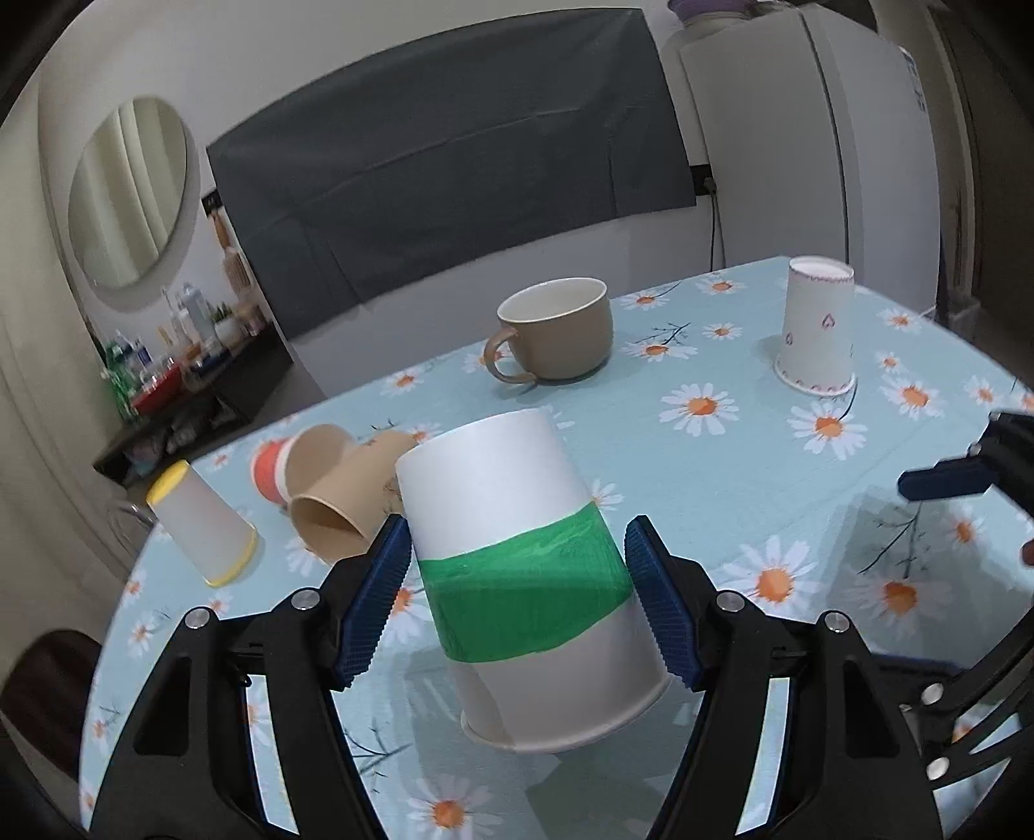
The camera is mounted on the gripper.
required jaw opening for the tan mug @ (558, 325) (inches)	4.0
real distance the brown paper cup @ (342, 512) to the yellow-rimmed cup @ (210, 532) (inches)	6.5
the tan mug @ (558, 325) camera range (inches)	11.8
